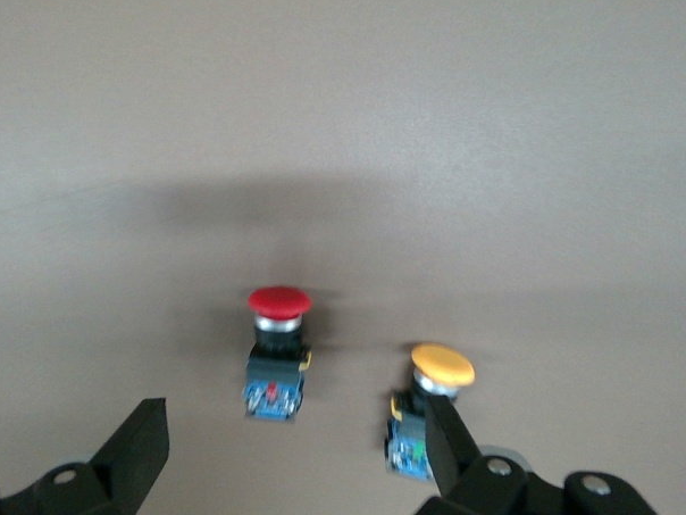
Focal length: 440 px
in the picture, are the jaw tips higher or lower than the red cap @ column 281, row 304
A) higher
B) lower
B)
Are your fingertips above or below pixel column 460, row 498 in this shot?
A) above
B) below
A)
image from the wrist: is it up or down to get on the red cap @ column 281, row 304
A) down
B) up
B)
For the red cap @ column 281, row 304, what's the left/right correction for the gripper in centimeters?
Left 1.4 centimetres
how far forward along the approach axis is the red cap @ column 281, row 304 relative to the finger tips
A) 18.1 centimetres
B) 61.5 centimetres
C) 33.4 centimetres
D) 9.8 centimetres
D)
